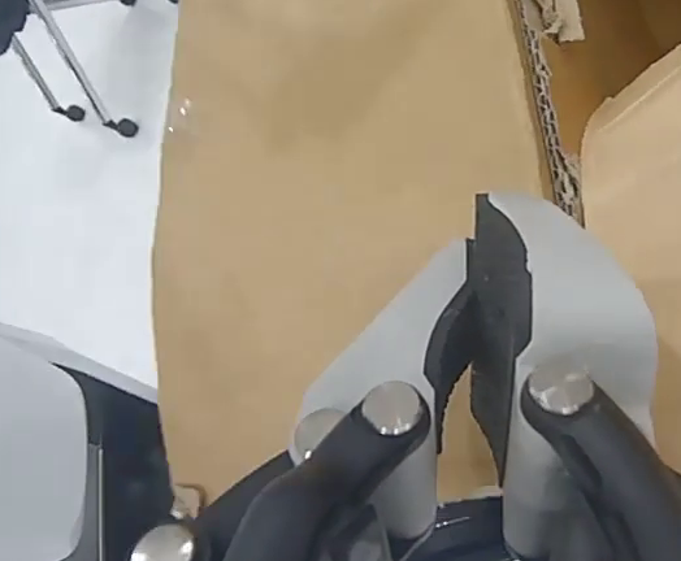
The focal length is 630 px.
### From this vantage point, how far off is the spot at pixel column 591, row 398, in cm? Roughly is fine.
~8 cm

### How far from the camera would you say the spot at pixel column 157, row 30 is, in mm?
~2131 mm

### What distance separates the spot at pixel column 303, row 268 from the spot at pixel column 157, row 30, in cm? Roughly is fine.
~219 cm

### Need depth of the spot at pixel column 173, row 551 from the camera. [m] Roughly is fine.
~0.08 m

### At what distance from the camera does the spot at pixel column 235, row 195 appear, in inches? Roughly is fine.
~8 in

